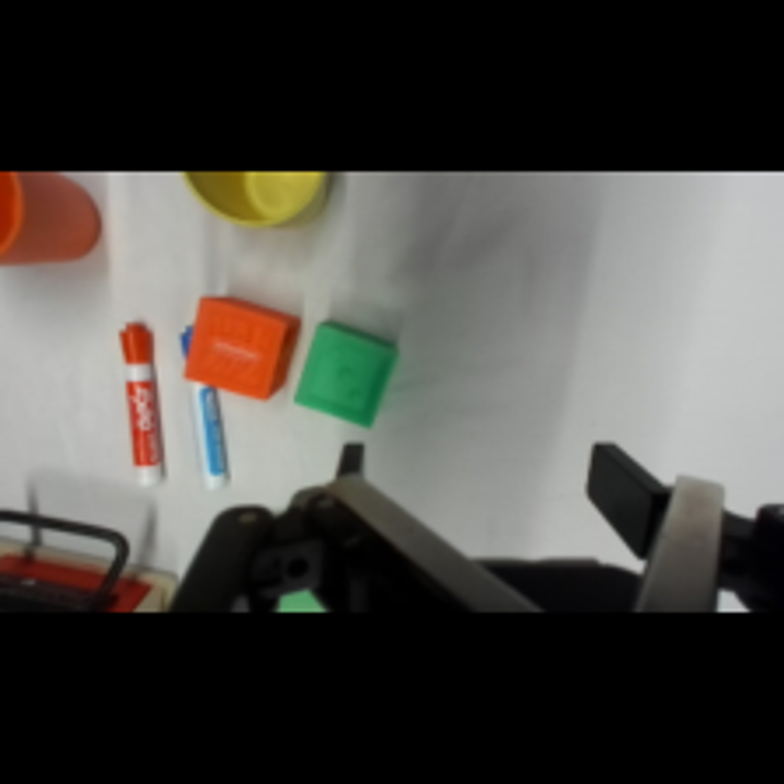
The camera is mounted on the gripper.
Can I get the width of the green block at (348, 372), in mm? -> The breadth of the green block at (348, 372) is about 55 mm.
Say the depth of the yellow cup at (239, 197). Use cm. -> Looking through the camera, the yellow cup at (239, 197) is about 27.9 cm away.
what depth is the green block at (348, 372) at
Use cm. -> The estimated depth of the green block at (348, 372) from the camera is 29.0 cm.
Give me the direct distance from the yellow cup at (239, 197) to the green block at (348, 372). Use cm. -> In the real scene, the yellow cup at (239, 197) and the green block at (348, 372) are separated by 13.5 cm, point to point.
